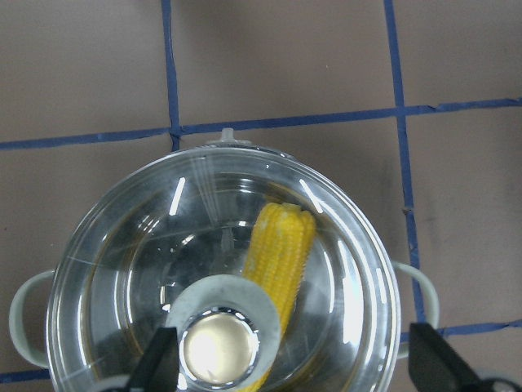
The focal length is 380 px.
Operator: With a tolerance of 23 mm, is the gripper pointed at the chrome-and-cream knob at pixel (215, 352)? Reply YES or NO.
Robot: NO
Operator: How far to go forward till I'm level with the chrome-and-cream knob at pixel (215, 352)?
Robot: 1.5 in
